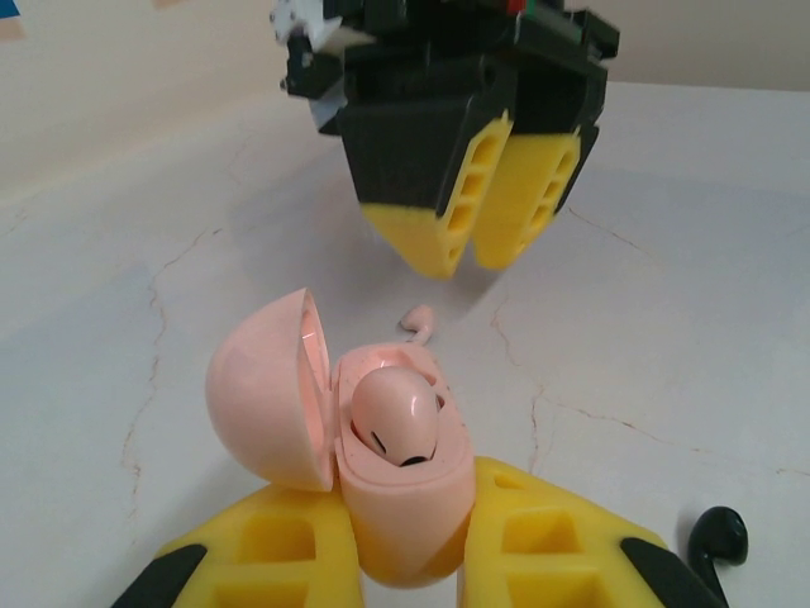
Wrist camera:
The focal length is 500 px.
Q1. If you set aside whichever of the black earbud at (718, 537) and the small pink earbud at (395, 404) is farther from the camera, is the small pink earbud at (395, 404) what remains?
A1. Yes.

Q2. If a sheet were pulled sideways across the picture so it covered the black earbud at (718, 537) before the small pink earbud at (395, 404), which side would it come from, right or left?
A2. Right.

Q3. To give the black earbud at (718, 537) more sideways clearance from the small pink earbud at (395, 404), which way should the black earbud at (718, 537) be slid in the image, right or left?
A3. Right.

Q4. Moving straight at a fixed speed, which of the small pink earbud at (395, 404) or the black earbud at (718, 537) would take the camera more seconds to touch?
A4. The black earbud.

